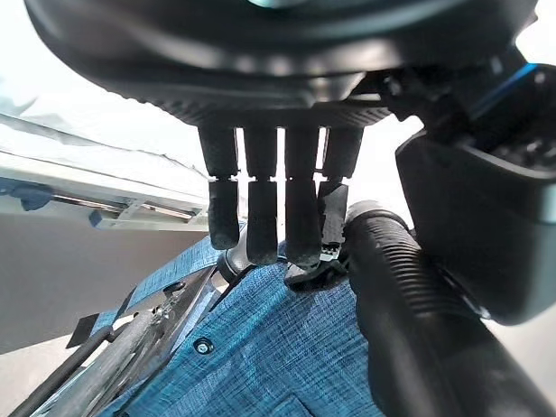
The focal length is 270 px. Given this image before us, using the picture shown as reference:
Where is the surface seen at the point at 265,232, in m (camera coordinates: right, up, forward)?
(-0.005, -0.011, 0.124)

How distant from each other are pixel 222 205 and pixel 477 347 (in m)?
0.103

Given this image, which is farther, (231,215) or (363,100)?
(231,215)

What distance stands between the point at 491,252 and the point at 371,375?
0.040 m

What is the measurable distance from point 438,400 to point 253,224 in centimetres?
9.3

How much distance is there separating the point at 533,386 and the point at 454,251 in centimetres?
3.1

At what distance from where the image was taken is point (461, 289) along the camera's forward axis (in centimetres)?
7.3

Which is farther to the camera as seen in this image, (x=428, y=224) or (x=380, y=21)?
(x=428, y=224)

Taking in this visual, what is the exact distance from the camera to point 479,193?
0.182 feet

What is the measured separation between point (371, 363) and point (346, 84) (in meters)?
0.067

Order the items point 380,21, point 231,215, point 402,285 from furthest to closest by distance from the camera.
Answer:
point 231,215 → point 402,285 → point 380,21

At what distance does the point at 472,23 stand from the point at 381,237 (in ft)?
0.219

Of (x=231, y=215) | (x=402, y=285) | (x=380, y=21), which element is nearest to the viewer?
(x=380, y=21)

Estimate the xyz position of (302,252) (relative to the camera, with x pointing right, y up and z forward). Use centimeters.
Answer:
(1.1, -1.9, 11.6)

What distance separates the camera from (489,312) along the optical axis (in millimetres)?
67

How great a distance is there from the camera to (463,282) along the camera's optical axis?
71 millimetres

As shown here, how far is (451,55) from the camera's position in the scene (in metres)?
0.053

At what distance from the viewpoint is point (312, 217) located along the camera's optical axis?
0.117m

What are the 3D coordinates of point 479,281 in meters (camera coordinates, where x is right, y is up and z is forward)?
(0.051, -0.018, 0.066)

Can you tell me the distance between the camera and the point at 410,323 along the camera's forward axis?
0.061 meters

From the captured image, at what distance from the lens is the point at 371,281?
8.1cm

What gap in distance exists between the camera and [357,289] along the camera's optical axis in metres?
0.086
